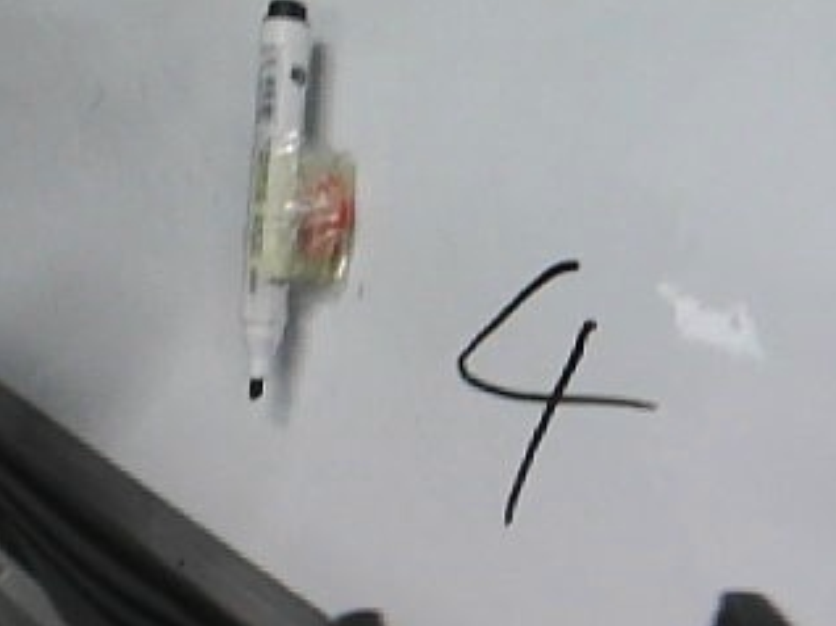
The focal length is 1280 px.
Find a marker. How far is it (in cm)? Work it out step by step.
Pixel: (287, 46)
Edges: (260, 396), (289, 0)
Apparent span = √((289 - 260)² + (396 - 0)²) = 397 px
Actual span ≈ 13.3 cm
Distance from the camera = focal length × actual span / apparent span = 1280 × 13.3 / 397 = 42.9 cm
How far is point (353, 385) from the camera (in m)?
0.433
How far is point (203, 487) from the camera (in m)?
0.477
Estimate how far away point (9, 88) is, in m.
0.583
